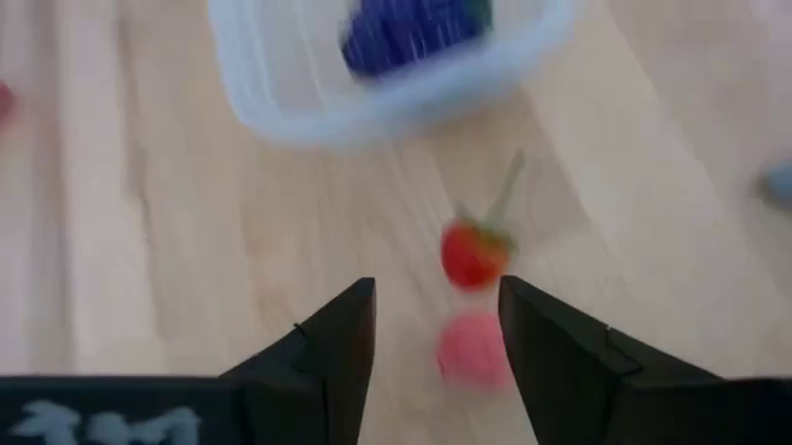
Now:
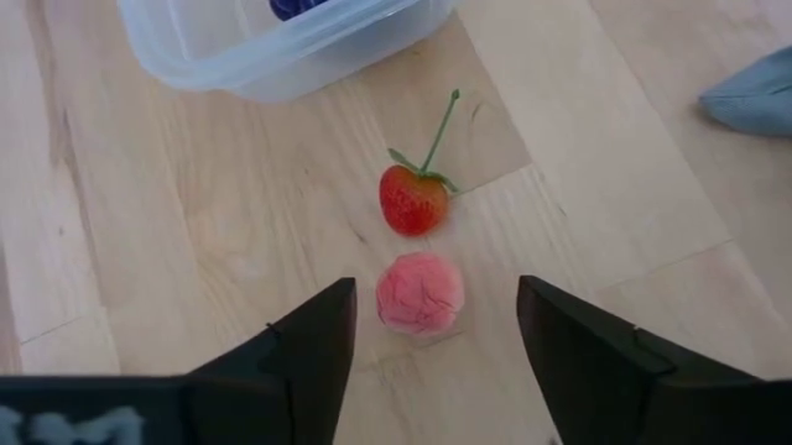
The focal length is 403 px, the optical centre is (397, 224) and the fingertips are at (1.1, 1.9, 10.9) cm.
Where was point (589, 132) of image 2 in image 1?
[652, 205]
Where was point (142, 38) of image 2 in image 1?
[240, 96]
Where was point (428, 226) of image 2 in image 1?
[487, 284]
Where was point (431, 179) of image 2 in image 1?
[493, 238]
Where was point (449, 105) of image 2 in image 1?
[514, 165]
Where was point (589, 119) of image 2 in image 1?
[652, 192]
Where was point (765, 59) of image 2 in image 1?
out of view
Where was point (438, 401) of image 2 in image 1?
out of view
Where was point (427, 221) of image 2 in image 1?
[487, 279]
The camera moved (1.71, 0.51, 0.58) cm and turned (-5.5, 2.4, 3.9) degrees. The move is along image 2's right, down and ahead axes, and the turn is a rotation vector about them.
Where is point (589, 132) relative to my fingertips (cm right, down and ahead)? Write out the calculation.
Same point in image 1: (652, 205)
Lens distortion: small
With the camera's turn undone = (652, 205) rotated by (5.5, -2.4, -3.9) degrees = (628, 150)
Shift in x = 628 - 589 = 39 px
Pixels from centre = 628 - 397 = 231 px
Depth = (focal length * move right - pixels from centre * move ahead) / shift = (403 * 1.71 - 231 * 0.58) / 39 = (689.13 - 133.98) / 39 = 555.15 / 39 = 14.2 cm
Right of the camera = (x - centre x) * depth / focal length = (589 - 397) * 14.2 / 403 = 6.8 cm
Down from the camera = (y - centre y) * depth / focal length = (132 - 224) * 14.2 / 403 = -3.2 cm
From the fingertips = (right, down, depth) - fingertips = (6.8, -3.2, 14.2) - (1.1, 1.9, 10.9) = (5.7, -5.1, 3.3) cm
Between the fingers? no
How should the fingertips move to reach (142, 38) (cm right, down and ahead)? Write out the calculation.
Same point in image 1: (240, 96)
Lens distortion: small
With the camera's turn undone = (240, 96) rotated by (5.5, -2.4, -3.9) degrees = (204, 62)
Shift in x = 204 - 142 = 62 px
Pixels from centre = 204 - 397 = -193 px
Depth = (focal length * move right - pixels from centre * move ahead) / shift = (403 * 1.71 - (-193) * 0.58) / 62 = (689.13 - (-111.94)) / 62 = 801.07 / 62 = 12.9 cm
Right of the camera = (x - centre x) * depth / focal length = (142 - 397) * 12.9 / 403 = -8.2 cm
Down from the camera = (y - centre y) * depth / focal length = (38 - 224) * 12.9 / 403 = -6.0 cm
From the fingertips = (right, down, depth) - fingertips = (-8.2, -6.0, 12.9) - (1.1, 1.9, 10.9) = (-9.3, -7.9, 2.0) cm
Between the fingers? no
